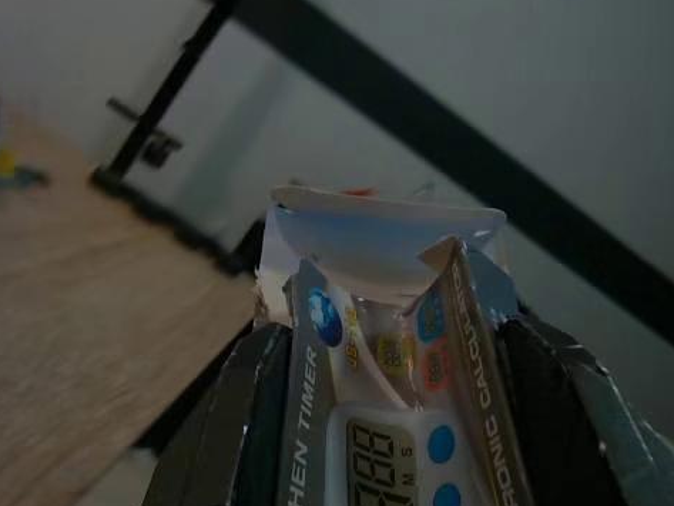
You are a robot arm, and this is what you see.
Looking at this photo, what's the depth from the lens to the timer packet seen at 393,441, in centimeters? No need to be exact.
11 cm
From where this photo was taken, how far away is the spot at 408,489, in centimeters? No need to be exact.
10 cm
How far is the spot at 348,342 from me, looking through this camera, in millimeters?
119 mm
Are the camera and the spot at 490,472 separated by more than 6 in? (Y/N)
N
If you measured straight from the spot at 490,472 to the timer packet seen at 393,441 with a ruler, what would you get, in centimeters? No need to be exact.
2 cm
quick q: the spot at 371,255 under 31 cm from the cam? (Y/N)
Y
